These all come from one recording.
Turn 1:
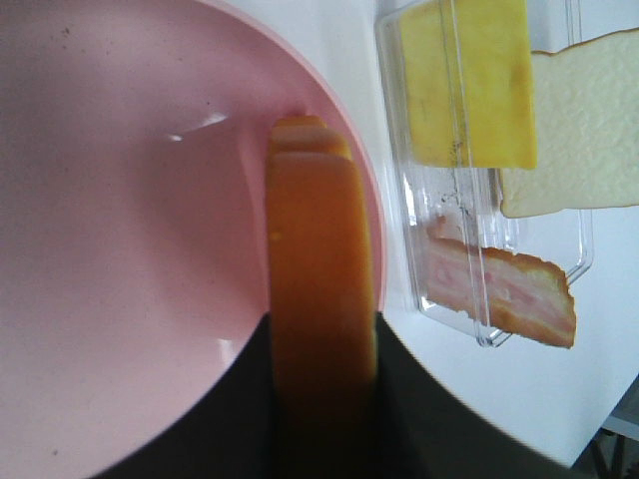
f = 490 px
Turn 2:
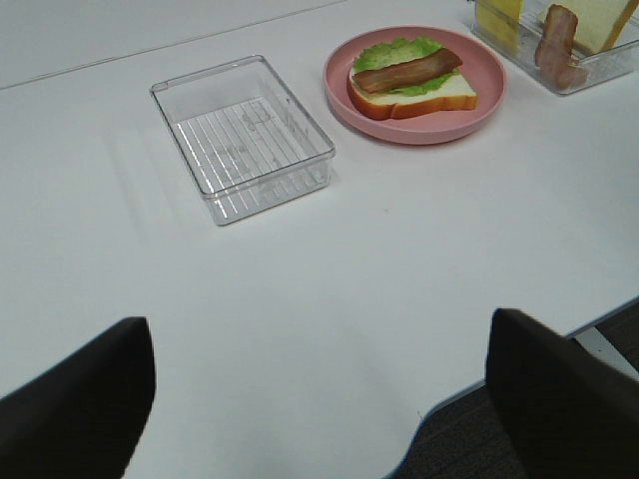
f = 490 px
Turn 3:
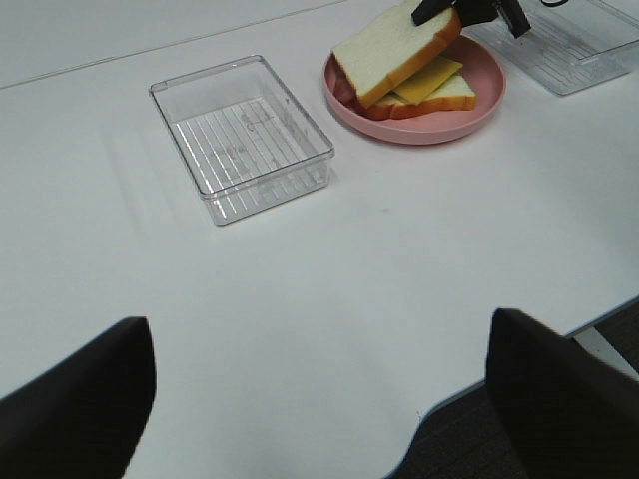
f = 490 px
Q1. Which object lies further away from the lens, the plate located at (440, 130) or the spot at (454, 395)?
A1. the plate located at (440, 130)

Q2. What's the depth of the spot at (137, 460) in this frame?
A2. 0.333 m

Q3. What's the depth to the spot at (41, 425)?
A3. 0.074 m

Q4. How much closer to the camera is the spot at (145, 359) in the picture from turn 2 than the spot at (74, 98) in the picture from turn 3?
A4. 0.488 m

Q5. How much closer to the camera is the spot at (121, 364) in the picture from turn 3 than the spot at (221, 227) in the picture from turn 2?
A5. 0.365 m

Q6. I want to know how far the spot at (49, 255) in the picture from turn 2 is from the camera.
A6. 0.448 m

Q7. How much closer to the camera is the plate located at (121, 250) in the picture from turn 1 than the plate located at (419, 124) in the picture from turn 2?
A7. 0.374 m

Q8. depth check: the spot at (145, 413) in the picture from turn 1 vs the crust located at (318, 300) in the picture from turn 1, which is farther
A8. the spot at (145, 413) in the picture from turn 1

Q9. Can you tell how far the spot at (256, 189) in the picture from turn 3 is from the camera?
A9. 0.453 m

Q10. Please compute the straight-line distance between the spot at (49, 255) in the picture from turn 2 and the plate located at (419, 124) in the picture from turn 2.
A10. 0.397 m

